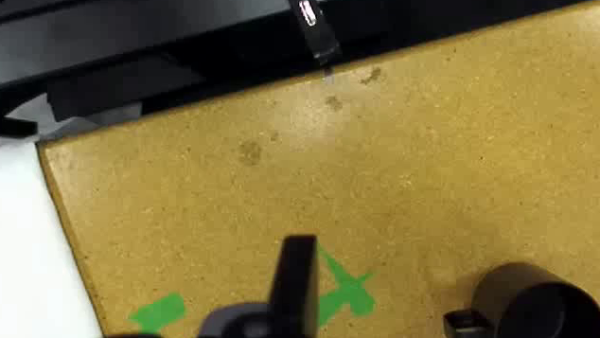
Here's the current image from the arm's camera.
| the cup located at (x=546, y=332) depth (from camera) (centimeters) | 54 |
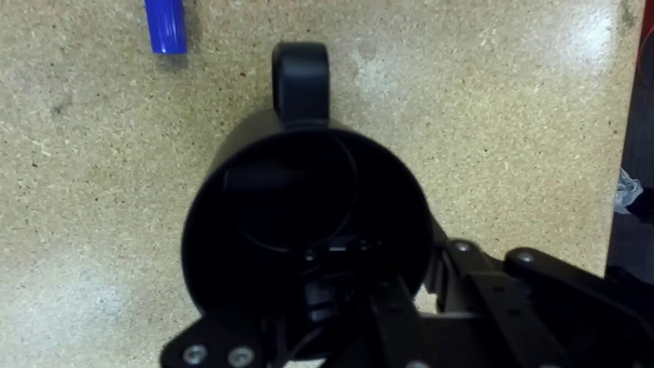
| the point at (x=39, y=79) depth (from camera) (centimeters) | 18 |
